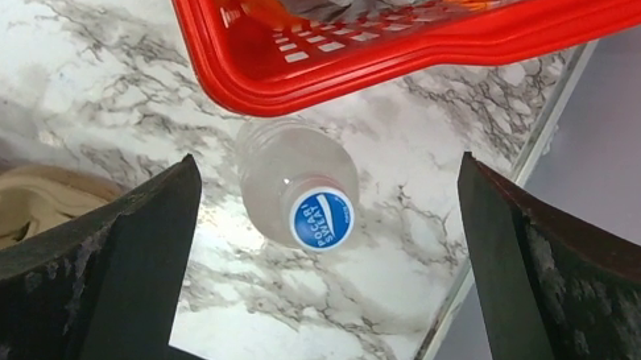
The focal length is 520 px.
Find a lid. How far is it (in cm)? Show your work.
Location: (323, 212)
Endpoints: (317, 251), (326, 186)
Apparent span = √((326 − 317)² + (251 − 186)²) = 66 px
Actual span ≈ 2.8 cm
Depth = focal length × actual span / apparent span = 520 × 2.8 / 66 = 22.1 cm
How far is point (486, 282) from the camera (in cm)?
12.0
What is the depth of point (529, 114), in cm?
48.0
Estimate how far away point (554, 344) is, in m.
0.081
